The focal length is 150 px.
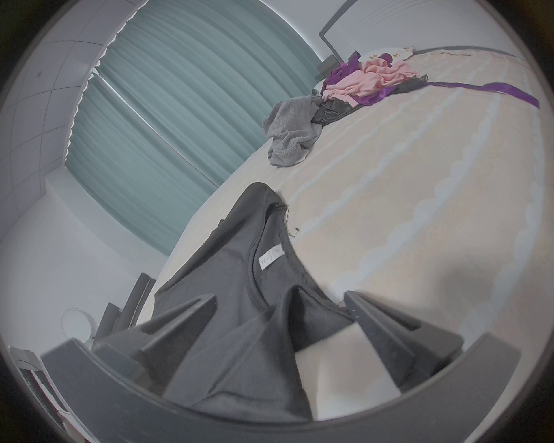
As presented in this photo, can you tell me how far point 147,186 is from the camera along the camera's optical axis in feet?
4.90

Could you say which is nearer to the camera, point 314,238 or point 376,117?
point 314,238

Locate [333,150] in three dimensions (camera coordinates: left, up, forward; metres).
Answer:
(-0.100, 0.124, 0.237)

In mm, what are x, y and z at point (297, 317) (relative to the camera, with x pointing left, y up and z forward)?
(-16, -72, 100)

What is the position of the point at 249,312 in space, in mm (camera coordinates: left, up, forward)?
(28, -92, 136)

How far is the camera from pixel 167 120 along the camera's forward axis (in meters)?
1.11

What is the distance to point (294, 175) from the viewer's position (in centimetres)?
27.8

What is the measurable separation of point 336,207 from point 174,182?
193.1cm

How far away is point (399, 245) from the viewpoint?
0.09 metres

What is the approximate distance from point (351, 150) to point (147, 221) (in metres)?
2.55

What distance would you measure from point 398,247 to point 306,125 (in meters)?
0.35

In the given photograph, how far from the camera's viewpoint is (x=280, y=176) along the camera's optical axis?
326 mm

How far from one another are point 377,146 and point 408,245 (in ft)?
0.49

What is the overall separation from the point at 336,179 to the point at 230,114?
149.6cm

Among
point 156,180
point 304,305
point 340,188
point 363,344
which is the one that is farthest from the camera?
point 156,180

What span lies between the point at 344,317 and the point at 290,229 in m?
0.12

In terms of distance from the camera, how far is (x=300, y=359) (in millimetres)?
81

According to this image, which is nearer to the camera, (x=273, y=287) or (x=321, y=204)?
(x=273, y=287)

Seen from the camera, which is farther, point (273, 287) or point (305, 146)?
point (305, 146)

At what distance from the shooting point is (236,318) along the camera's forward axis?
141 millimetres

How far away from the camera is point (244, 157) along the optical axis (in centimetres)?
145.9

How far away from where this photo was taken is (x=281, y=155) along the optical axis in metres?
0.30

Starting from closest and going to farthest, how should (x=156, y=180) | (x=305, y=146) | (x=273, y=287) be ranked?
1. (x=273, y=287)
2. (x=305, y=146)
3. (x=156, y=180)
